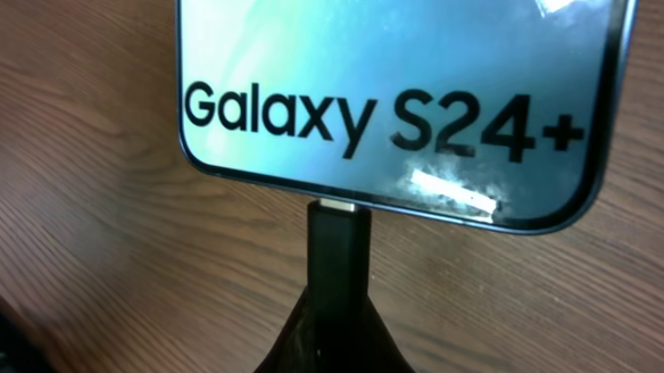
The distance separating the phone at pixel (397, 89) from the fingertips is 6.1 cm.
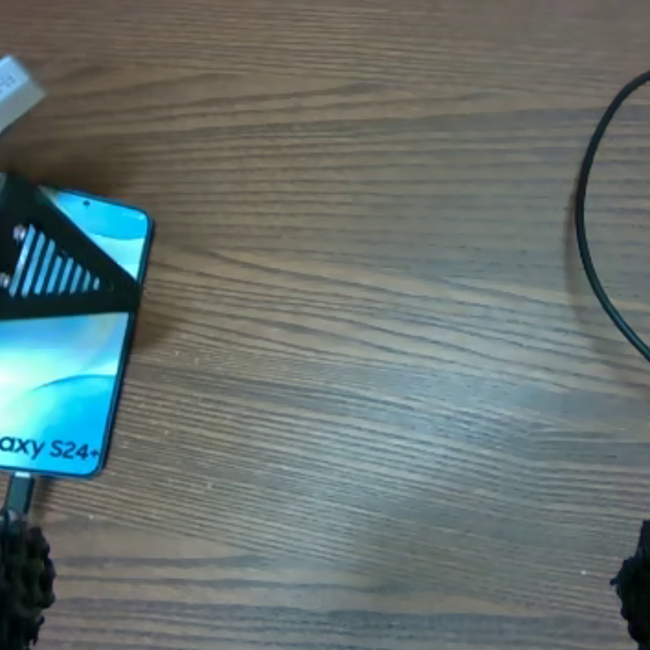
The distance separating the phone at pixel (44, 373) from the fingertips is 27.8 cm.
